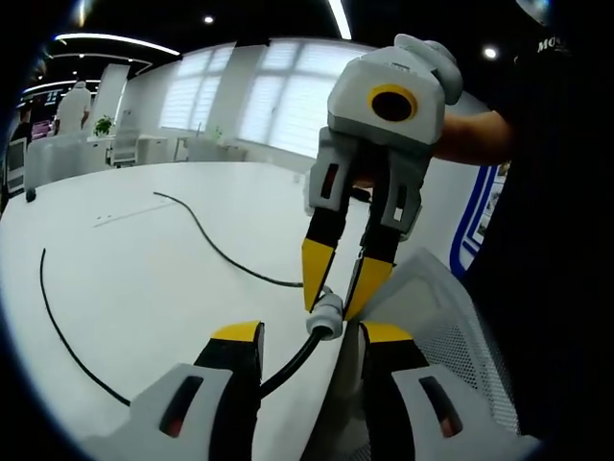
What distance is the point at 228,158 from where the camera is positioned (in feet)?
8.294

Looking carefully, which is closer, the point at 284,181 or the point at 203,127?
the point at 284,181

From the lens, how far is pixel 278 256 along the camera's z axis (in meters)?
0.462

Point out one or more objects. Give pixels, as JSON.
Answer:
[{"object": "cable", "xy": [288, 365]}]

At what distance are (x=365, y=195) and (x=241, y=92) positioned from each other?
260.5 cm

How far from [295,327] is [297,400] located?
120 mm

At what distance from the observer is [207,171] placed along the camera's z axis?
1.038 m

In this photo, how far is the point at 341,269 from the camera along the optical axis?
19.53 inches

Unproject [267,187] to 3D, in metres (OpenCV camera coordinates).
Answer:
(-0.228, -0.236, 1.049)

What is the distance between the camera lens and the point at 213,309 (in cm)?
26.2

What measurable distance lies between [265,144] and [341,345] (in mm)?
2856

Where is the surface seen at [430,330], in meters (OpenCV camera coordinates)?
(0.163, 0.134, 0.216)

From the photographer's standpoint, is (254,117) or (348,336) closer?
(348,336)

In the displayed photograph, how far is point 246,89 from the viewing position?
2.505 meters

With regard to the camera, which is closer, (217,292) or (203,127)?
(217,292)

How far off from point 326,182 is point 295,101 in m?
2.849

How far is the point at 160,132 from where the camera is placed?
3.230 metres

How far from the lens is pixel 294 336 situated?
0.268m
